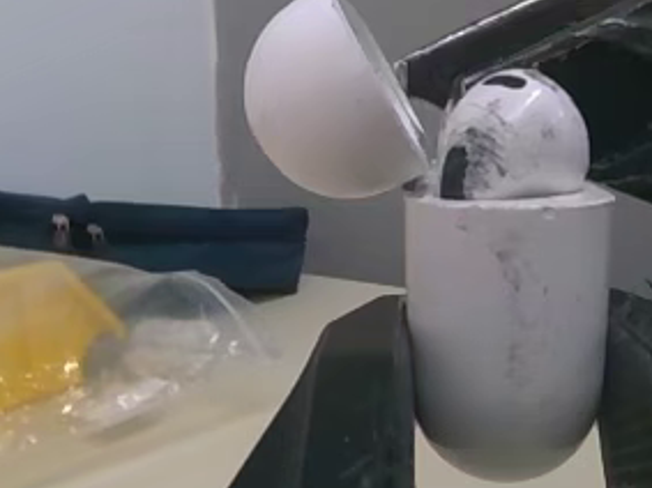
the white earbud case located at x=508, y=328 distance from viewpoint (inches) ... 3.1
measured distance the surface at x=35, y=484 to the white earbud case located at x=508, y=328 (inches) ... 15.0
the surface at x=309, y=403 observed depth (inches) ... 3.0
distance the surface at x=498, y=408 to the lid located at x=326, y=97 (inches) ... 1.3
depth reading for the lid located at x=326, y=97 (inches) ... 3.4
